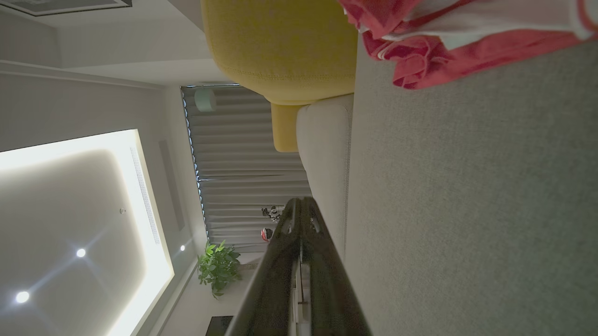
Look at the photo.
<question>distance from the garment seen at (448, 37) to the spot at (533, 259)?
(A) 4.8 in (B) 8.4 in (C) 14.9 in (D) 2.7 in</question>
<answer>A</answer>
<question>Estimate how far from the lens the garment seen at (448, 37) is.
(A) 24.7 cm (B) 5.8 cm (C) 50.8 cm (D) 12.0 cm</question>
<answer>D</answer>
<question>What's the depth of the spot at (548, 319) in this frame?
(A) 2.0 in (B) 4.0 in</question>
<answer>B</answer>
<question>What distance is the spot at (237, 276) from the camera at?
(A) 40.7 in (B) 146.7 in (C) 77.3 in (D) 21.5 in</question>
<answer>B</answer>
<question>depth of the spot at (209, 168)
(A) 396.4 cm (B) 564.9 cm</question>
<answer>A</answer>
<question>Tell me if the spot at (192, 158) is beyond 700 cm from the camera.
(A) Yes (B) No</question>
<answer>B</answer>
